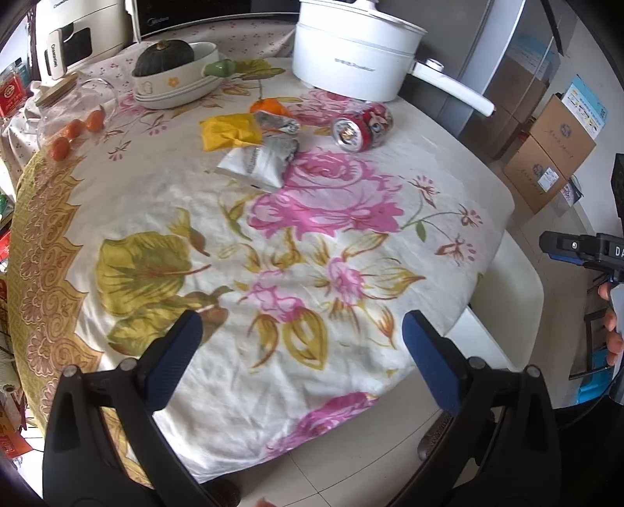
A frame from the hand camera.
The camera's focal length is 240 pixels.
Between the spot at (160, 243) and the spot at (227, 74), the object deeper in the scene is the spot at (227, 74).
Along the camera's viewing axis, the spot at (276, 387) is 15.0 cm out.
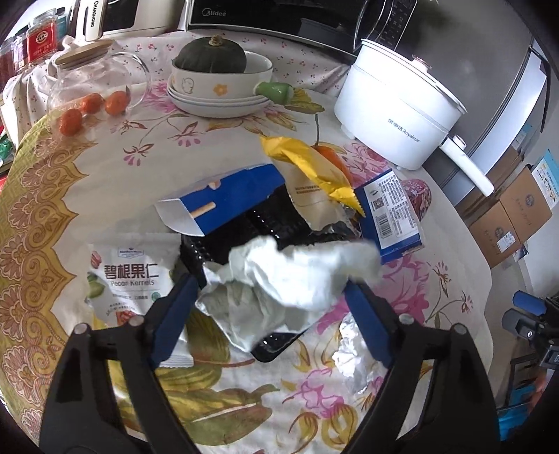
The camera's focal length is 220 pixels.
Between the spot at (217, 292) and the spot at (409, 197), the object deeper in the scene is the spot at (409, 197).
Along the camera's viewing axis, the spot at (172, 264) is 13.5 cm out.
